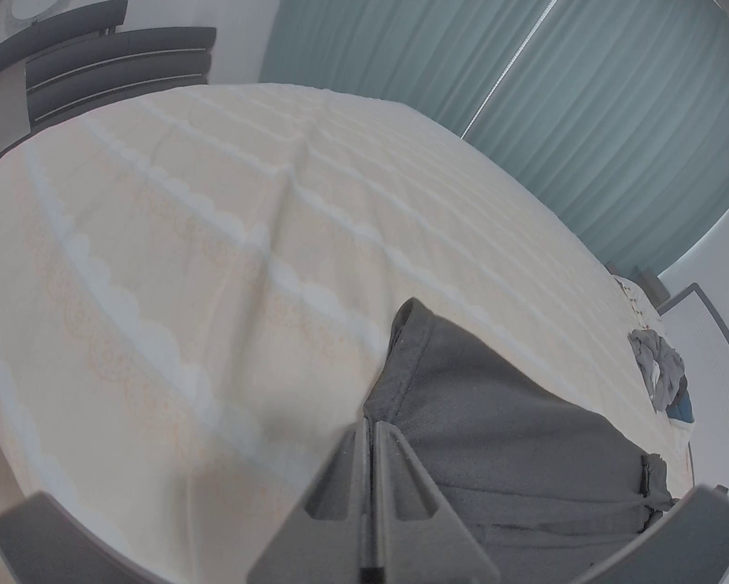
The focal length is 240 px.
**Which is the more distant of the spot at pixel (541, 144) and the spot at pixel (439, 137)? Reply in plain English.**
When the spot at pixel (541, 144) and the spot at pixel (439, 137) are compared by camera distance, the farther is the spot at pixel (541, 144).

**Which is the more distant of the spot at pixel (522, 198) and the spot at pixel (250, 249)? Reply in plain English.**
When the spot at pixel (522, 198) and the spot at pixel (250, 249) are compared by camera distance, the farther is the spot at pixel (522, 198).

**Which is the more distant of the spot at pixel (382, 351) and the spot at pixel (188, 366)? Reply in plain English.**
When the spot at pixel (382, 351) and the spot at pixel (188, 366) are compared by camera distance, the farther is the spot at pixel (382, 351).

